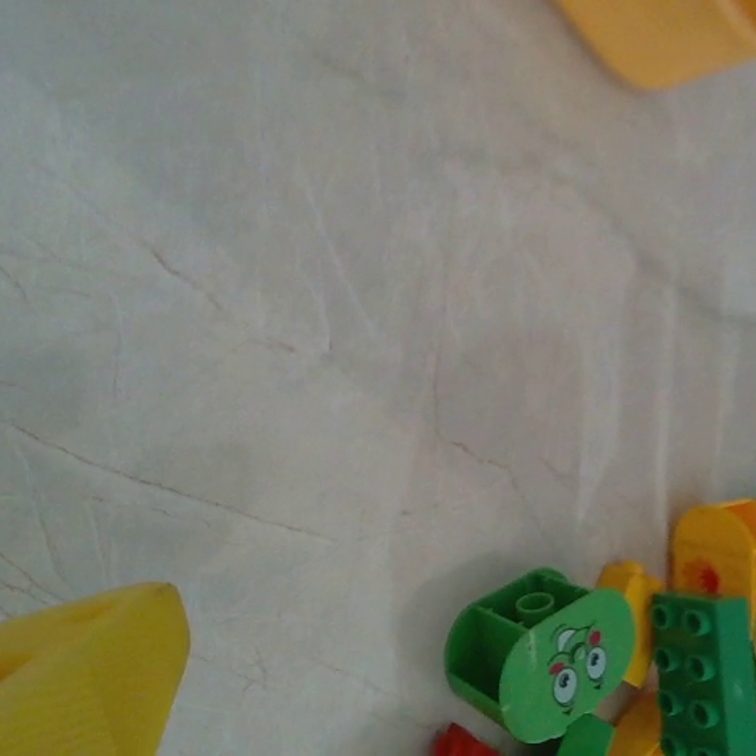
Would it be wrong to say the green lego at 539,649 is in the left half of the picture?
=> yes
If you extend the line from the orange lego at 734,544 through the green lego at 539,649 beyond the green lego at 539,649, does it keep heading right or left horizontally?
=> left
